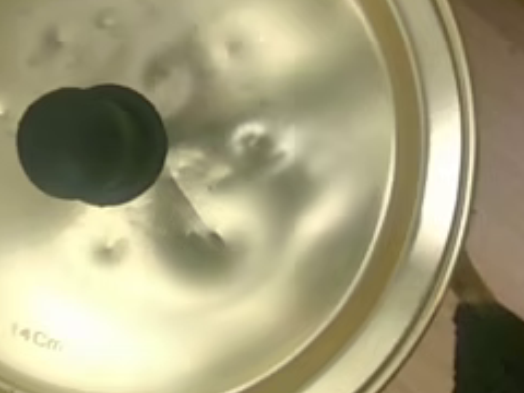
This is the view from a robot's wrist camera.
More than 20 mm wide: is that true of the black knob? Yes
What is the distance between the camera and the black knob? (in millimeters) 173
Determine the distance from the lid near (252, 60) to the black knob near (92, 143). (in millimeters) 44
